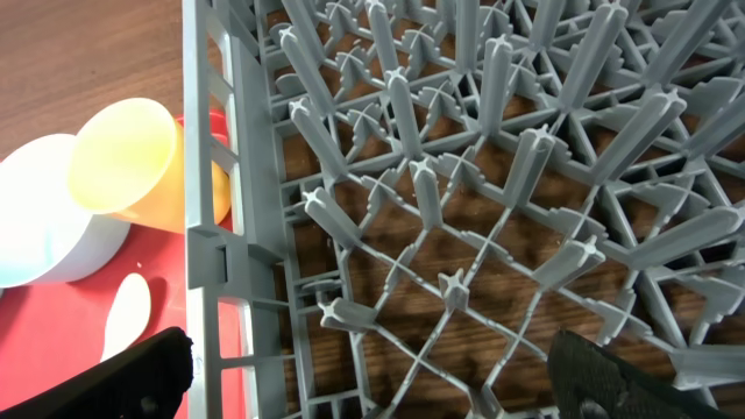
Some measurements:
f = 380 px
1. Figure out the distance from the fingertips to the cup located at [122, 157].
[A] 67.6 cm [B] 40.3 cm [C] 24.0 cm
C
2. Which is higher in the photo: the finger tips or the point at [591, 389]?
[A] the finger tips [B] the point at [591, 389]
A
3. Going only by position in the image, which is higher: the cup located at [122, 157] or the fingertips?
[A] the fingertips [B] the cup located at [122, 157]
B
